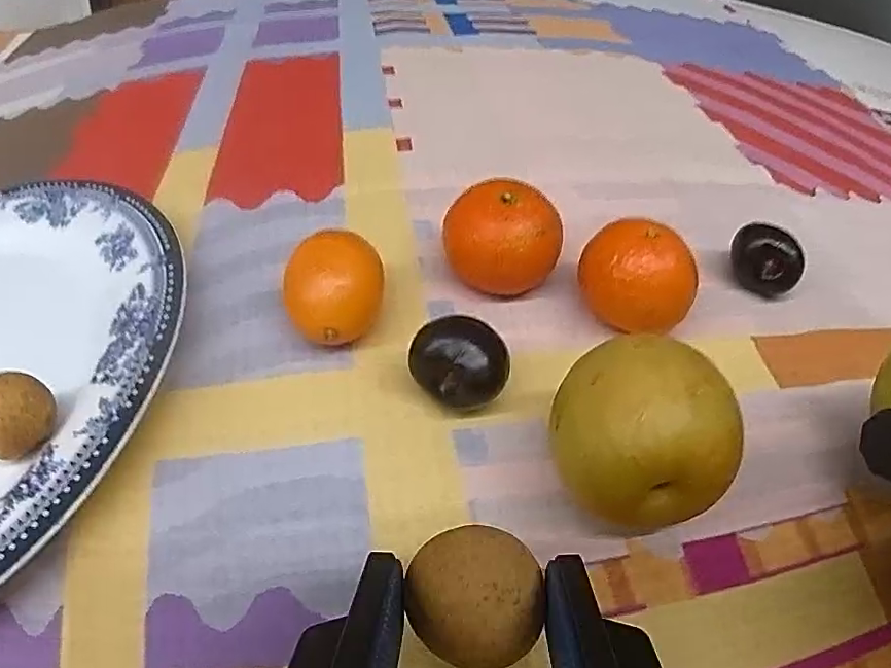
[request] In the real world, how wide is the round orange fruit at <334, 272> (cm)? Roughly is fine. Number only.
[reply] 3
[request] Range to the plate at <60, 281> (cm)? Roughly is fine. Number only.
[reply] 20
